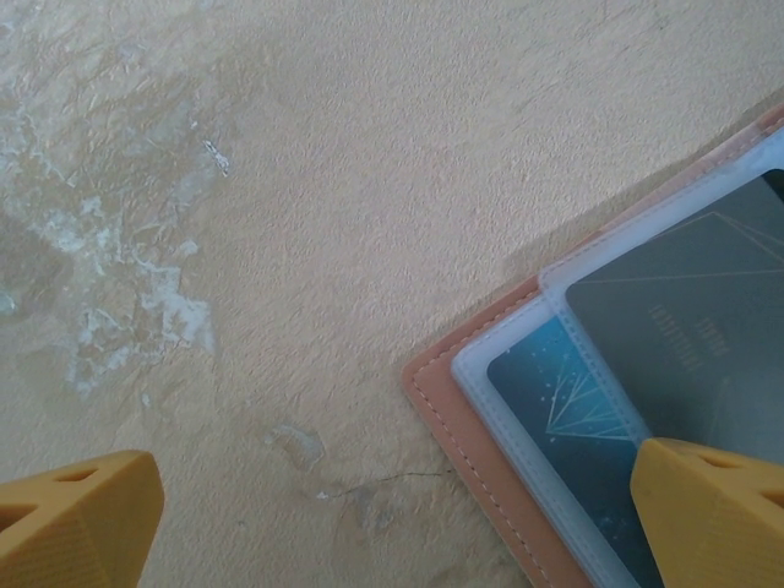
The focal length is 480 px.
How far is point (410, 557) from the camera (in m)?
0.107
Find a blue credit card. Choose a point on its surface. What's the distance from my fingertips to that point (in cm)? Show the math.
Where the fingertips would meet: pixel (391, 465), depth ≈ 9.4 cm
Blue credit card: pixel (540, 376), depth ≈ 10.2 cm
Forward = object depth - fingertip depth = 10.2 - 9.4 = 0.8 cm
Right of the fingertips ≈ 3.2 cm
Down from the fingertips ≈ -1.6 cm
Total distance = sqrt(forward^2 + right^2 + down^2) = sqrt(0.8^2 + 3.2^2 + (-1.6)^2) = 3.7 cm
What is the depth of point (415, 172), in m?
0.121
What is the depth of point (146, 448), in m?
0.118
